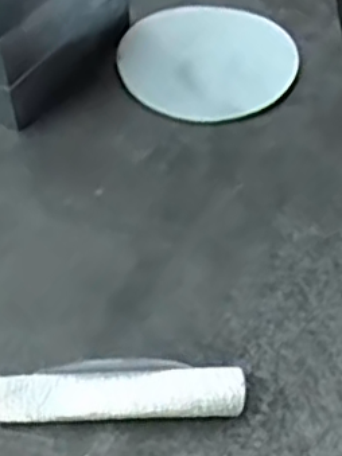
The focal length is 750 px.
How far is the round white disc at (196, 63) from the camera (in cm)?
50.3
